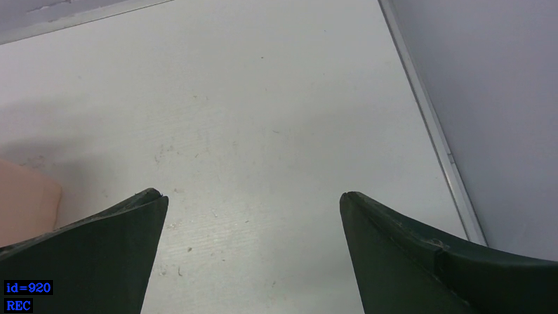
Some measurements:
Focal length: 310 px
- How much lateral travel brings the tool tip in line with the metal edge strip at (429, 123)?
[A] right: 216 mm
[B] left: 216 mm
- [A]
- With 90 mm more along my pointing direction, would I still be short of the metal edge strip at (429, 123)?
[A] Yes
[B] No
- [A]
